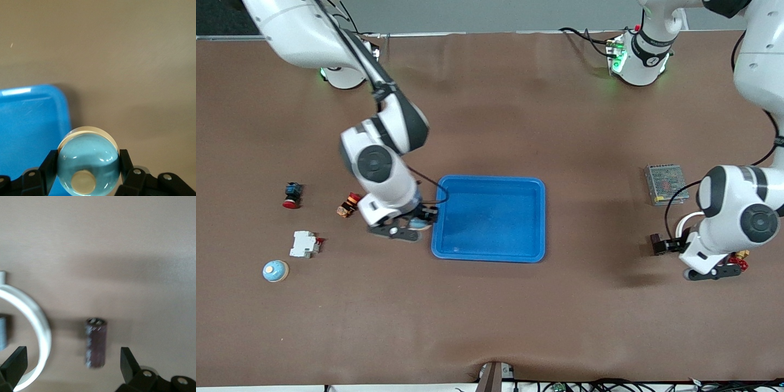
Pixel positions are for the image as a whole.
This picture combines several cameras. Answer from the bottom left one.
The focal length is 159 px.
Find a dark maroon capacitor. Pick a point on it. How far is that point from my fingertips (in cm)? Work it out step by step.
Where the fingertips would meet: pixel (73, 355), depth ≈ 16.4 cm
Dark maroon capacitor: pixel (95, 343), depth ≈ 20.5 cm
Forward = object depth - fingertip depth = 20.5 - 16.4 = 4.1 cm
Right of the fingertips ≈ 2.6 cm
Down from the fingertips ≈ 0.0 cm
Straight-line distance = √(forward² + right² + down²) = √(4.1² + 2.6² + 0.0²) = 4.9 cm
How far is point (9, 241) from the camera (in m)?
0.206
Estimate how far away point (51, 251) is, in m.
0.206
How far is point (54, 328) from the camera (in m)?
0.229
